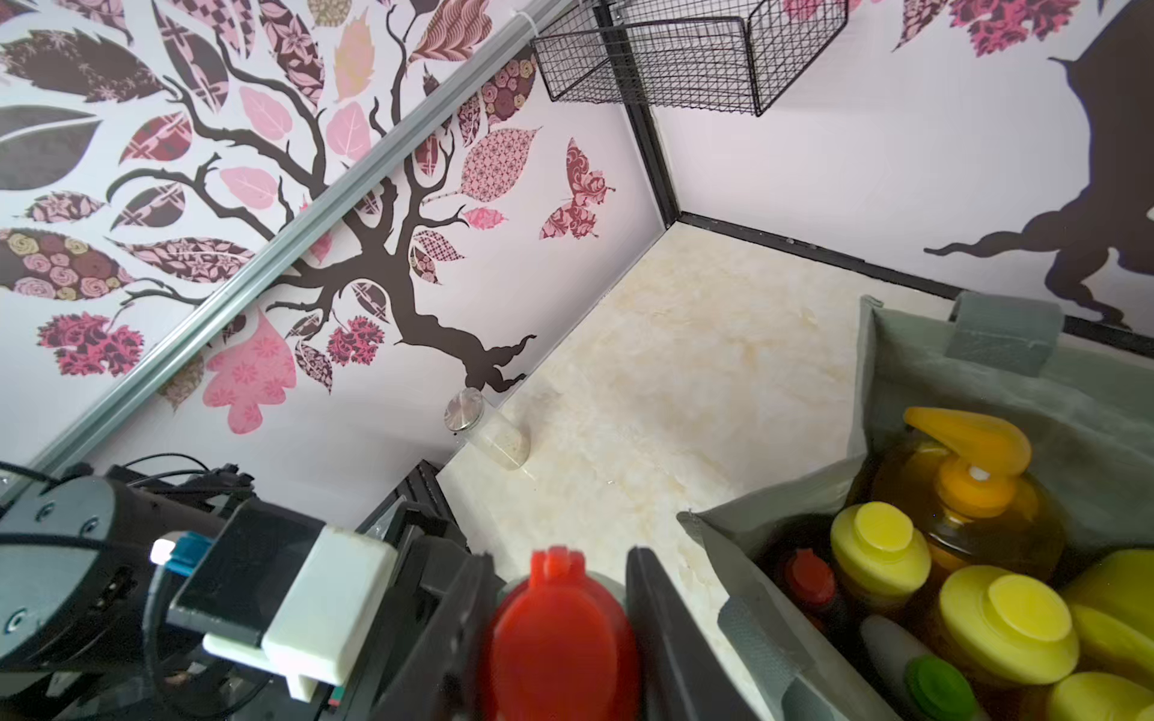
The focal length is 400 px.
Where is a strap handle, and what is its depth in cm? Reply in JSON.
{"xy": [1007, 328], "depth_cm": 23.0}
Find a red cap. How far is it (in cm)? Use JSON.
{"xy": [811, 581], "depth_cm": 28.3}
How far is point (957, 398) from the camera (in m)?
0.274
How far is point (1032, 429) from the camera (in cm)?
25.0
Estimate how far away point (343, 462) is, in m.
0.721
